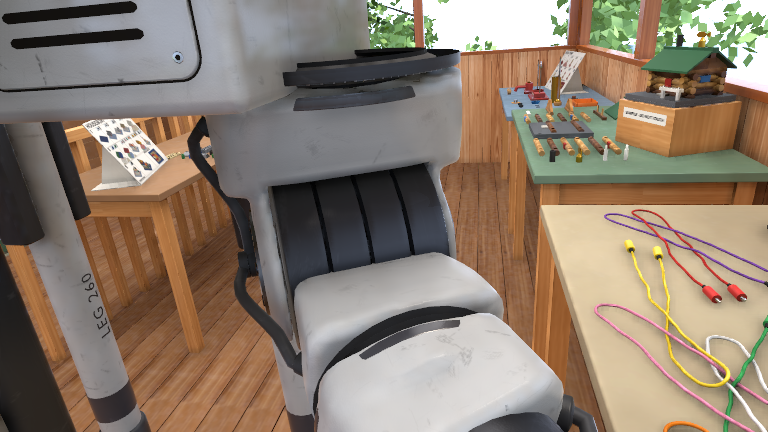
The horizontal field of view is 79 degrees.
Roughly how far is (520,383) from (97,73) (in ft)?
0.57

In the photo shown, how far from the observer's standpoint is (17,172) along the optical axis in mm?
465

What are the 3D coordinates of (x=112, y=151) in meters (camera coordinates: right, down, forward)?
(-1.077, -0.256, 1.867)

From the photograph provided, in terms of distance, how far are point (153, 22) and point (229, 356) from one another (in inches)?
83.11

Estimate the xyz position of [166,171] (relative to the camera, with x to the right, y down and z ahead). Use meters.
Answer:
(-0.968, -0.198, 2.094)

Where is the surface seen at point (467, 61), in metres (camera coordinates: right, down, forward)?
(0.757, -1.400, 4.263)

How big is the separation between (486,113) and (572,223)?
351.8 centimetres

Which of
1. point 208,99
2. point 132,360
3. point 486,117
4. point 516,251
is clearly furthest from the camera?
point 486,117

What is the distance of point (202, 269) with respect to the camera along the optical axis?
9.397 feet

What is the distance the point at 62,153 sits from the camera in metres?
0.52

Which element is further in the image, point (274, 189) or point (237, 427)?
point (237, 427)

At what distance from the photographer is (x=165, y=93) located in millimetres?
160

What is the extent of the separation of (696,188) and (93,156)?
169.71 inches

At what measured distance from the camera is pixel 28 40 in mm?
160

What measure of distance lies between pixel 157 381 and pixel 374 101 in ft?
6.89

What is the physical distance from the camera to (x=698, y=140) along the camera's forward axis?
4.844 feet

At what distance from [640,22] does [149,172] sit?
2.53 m

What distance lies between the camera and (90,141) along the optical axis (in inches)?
156.73

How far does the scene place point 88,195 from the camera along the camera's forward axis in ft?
6.04

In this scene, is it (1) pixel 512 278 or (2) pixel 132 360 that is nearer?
(2) pixel 132 360

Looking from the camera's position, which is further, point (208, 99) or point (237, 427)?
point (237, 427)

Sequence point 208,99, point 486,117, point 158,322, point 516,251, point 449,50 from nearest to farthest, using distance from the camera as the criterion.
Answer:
point 208,99 → point 449,50 → point 158,322 → point 516,251 → point 486,117

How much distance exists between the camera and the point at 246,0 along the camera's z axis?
0.512 feet
